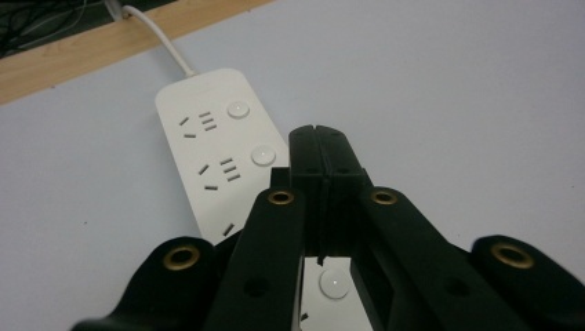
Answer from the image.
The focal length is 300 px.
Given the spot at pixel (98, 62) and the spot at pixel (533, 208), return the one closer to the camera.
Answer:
the spot at pixel (533, 208)
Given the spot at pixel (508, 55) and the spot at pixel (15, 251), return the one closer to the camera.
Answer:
the spot at pixel (15, 251)
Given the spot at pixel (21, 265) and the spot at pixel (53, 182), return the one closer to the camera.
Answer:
the spot at pixel (21, 265)
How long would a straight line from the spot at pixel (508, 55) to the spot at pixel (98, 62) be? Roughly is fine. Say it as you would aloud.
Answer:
forty-one centimetres
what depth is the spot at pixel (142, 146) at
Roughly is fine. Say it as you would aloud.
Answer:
twenty-three centimetres
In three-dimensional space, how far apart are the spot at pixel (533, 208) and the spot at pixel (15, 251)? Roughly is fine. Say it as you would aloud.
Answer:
thirty-four centimetres
